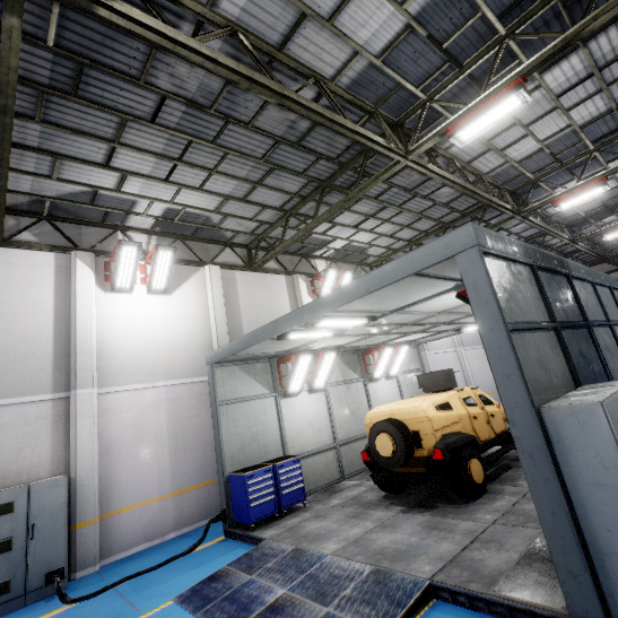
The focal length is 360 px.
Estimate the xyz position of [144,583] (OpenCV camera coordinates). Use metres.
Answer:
(-3.22, 5.34, 7.45)

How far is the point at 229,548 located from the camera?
329 inches

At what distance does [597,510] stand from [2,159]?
10255 mm

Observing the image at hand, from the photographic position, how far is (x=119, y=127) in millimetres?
7827

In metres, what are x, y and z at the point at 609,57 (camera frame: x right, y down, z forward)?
(7.23, -6.07, 8.21)

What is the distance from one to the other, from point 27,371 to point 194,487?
17.6 ft

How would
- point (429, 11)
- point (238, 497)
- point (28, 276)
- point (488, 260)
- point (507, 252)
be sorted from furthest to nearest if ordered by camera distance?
point (28, 276), point (238, 497), point (429, 11), point (507, 252), point (488, 260)

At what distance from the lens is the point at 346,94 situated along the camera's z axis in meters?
7.77

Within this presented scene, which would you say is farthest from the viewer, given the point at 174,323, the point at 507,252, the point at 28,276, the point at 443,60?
the point at 174,323

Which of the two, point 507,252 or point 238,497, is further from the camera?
point 238,497

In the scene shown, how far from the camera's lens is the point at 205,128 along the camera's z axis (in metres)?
8.26

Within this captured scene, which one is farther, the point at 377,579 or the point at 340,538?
the point at 340,538

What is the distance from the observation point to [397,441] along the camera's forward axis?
782cm

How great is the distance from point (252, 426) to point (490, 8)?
11.0 metres

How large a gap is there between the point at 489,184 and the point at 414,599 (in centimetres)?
1282

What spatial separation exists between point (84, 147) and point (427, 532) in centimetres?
1062

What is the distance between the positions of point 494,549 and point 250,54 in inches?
349

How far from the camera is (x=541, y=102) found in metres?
9.35

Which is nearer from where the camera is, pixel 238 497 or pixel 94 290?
pixel 238 497

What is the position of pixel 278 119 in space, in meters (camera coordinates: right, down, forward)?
(-0.71, -4.52, 8.37)

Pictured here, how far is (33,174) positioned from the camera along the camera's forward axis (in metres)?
8.68

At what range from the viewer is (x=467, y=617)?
14.5ft

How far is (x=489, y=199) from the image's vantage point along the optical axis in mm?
11864
